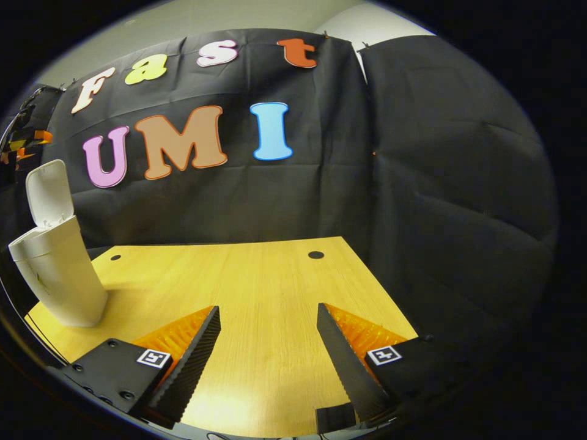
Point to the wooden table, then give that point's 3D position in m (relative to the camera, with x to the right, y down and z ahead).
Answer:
(256, 275), at (-0.101, 0.175, 0.538)

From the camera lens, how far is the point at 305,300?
16.78 inches

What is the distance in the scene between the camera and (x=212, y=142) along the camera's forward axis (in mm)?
721

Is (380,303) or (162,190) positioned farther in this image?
(162,190)

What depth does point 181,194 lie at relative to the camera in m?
0.748

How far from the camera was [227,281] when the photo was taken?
497 mm

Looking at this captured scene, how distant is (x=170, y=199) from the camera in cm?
74.3

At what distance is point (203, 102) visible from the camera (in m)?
0.663

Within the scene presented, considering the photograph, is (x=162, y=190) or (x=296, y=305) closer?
(x=296, y=305)

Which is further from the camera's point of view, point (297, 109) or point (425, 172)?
point (297, 109)

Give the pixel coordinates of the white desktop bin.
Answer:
[60, 275]

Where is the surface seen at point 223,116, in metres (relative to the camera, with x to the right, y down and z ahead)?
(-0.265, -0.499, 0.700)

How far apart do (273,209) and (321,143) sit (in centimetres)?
38.3

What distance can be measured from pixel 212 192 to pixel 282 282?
0.514 meters

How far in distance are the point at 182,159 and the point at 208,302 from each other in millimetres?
654

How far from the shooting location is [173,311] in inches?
13.59

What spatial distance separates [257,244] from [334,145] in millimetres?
580

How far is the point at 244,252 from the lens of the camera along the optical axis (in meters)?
0.699

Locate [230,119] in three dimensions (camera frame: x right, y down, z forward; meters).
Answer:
(-0.238, -0.480, 0.710)
